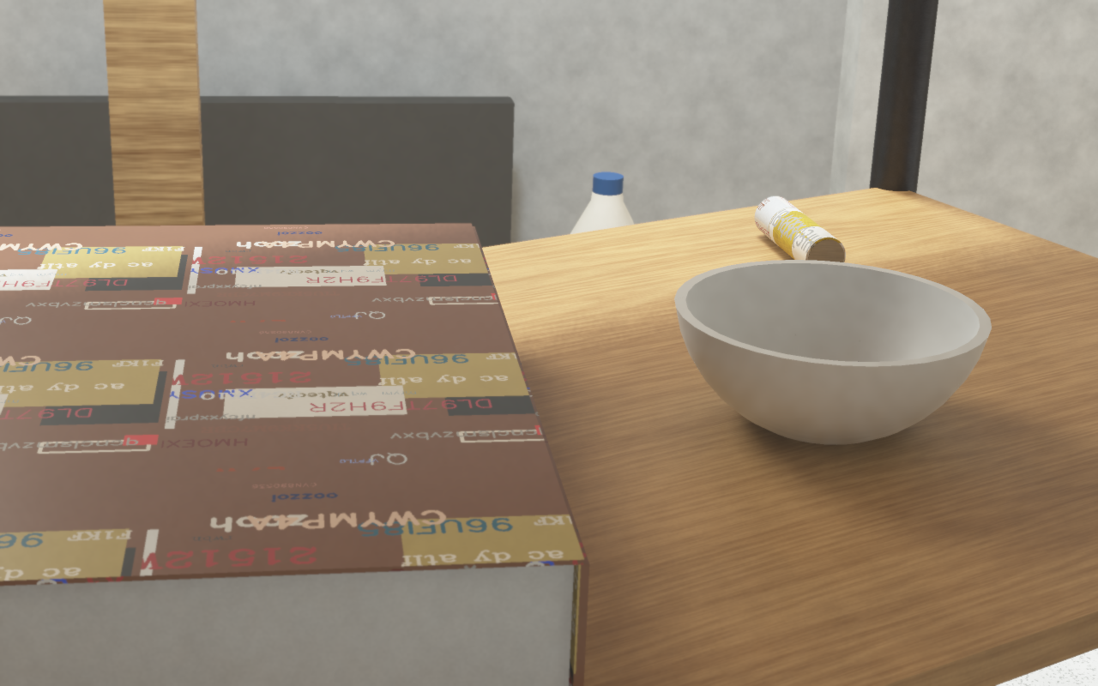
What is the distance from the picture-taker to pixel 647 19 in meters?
3.118

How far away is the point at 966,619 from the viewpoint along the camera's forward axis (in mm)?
362

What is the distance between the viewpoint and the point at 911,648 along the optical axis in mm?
350

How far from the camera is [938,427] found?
45.8 cm

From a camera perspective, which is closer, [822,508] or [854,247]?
[822,508]

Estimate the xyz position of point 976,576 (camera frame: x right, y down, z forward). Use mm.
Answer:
(95, 52, 380)

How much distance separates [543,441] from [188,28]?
200.0cm

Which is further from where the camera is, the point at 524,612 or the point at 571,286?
the point at 571,286

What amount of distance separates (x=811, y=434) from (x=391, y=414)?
121 millimetres

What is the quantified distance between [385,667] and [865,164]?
6.764ft

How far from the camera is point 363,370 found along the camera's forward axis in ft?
1.278

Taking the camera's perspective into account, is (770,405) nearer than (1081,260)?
Yes

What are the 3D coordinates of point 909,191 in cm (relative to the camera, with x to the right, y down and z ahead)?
(14.3, -6.0, 67.9)

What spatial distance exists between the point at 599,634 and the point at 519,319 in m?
0.188

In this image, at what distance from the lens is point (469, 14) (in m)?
3.082

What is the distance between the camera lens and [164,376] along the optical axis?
1.254ft

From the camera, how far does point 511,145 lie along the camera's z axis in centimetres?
297.1
